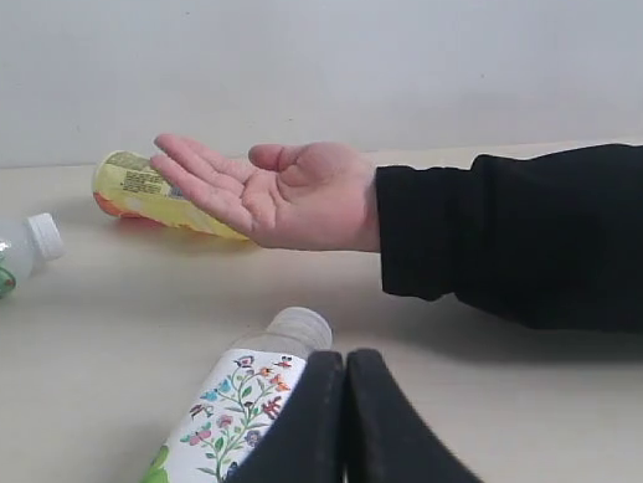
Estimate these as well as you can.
Identify whichever of the fruit bottle seen at <221, 437> and the spot at <469, 322> lies farther from the camera.
[A] the fruit bottle seen at <221, 437> [B] the spot at <469, 322>
-> B
Identify whichever of the spot at <31, 433> and the spot at <617, 165> lies farther from the camera.
[A] the spot at <31, 433> [B] the spot at <617, 165>
-> A
Identify whichever of the spot at <533, 247> and the spot at <221, 352> lies farther from the camera.
[A] the spot at <533, 247> [B] the spot at <221, 352>
-> B
Identify whichever of the spot at <168, 407> and the spot at <565, 210> lies farther from the camera.
[A] the spot at <168, 407> [B] the spot at <565, 210>
-> A
Quick check: how far is the spot at <31, 433> from the fruit bottle seen at <221, 437>?
[A] 36.1 centimetres [B] 16.7 centimetres
-> B
